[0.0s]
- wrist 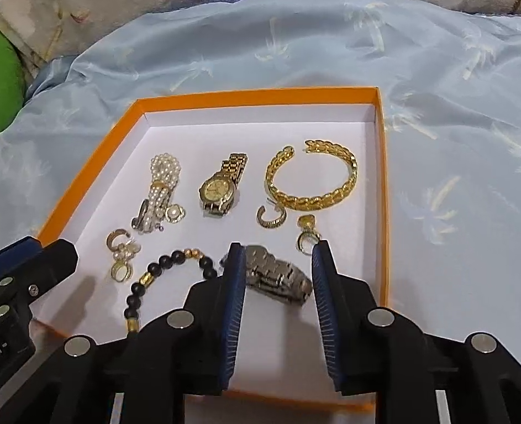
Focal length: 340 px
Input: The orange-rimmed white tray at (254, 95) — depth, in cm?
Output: 25.2
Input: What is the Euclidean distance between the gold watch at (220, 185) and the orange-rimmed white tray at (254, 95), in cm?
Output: 8.4
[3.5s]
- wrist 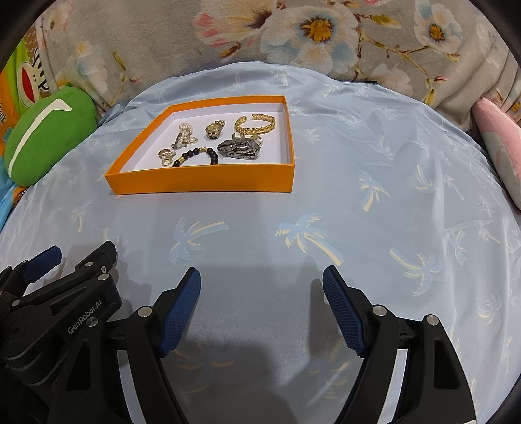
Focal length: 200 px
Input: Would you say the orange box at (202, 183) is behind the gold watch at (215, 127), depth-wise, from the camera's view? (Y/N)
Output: N
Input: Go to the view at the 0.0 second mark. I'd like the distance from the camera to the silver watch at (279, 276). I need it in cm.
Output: 16.3
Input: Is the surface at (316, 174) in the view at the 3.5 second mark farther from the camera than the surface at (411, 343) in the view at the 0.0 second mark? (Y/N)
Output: Y
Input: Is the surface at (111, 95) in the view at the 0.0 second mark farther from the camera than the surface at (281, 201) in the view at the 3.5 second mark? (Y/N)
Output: Y
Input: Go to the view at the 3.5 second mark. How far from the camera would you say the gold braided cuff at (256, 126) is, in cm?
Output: 27.3
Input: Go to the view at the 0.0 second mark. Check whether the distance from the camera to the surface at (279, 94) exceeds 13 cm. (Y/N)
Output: Y
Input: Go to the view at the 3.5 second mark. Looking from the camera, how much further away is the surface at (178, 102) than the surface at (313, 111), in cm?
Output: 4.7
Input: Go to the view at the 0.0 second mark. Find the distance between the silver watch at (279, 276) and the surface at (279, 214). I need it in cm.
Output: 5.4
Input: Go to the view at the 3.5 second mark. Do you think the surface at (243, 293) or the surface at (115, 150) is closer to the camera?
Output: surface at (243, 293)
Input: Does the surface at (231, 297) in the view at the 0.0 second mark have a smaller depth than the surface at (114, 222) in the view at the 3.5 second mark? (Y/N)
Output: Y
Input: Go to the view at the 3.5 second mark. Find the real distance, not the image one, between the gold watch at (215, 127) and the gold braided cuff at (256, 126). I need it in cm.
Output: 6.0
